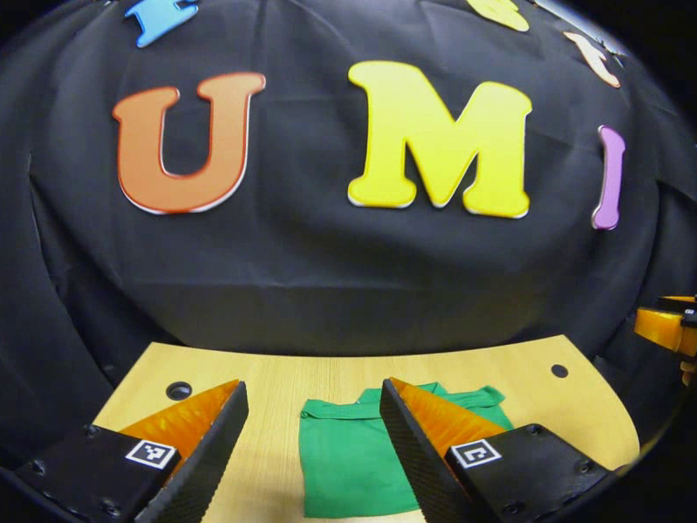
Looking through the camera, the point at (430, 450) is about 0.07 m away.
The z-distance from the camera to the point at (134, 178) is 0.38 m.
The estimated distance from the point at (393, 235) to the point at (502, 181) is 0.23 m.
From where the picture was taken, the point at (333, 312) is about 0.49 m away.
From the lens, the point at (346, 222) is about 0.44 m away.
